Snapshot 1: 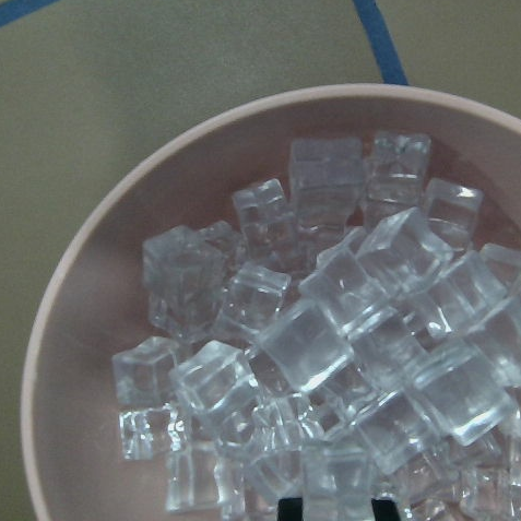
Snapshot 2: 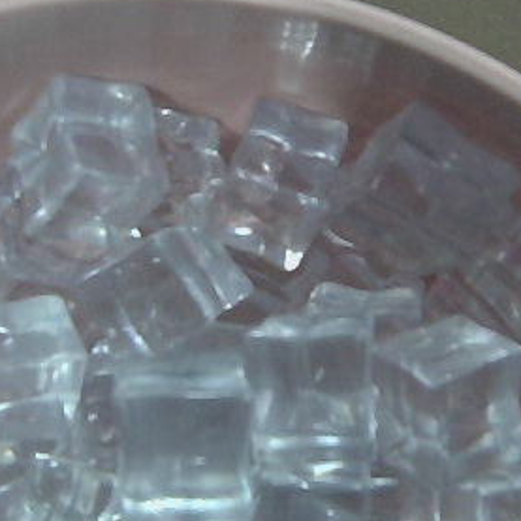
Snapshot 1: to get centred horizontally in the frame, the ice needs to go right.
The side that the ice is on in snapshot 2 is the right.
